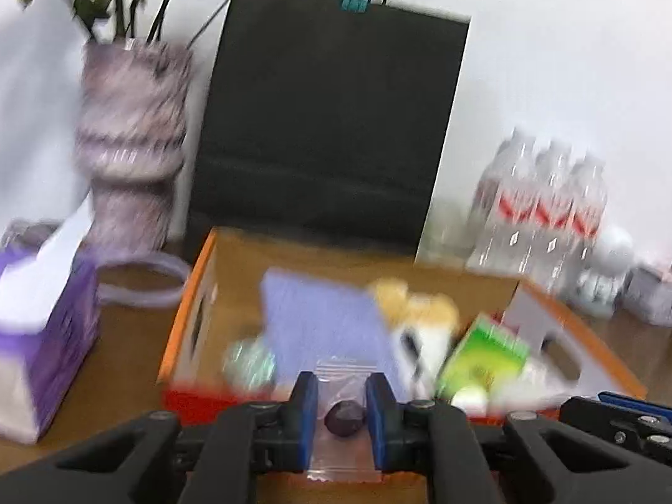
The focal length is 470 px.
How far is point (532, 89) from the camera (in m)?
0.579
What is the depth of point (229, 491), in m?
0.066
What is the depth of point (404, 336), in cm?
35.4
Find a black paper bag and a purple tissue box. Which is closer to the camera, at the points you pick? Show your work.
Black paper bag: at (328, 133), depth ~ 47.2 cm
Purple tissue box: at (3, 350), depth ~ 20.6 cm
Comparison: 20.6 < 47.2
Closer to the camera: purple tissue box
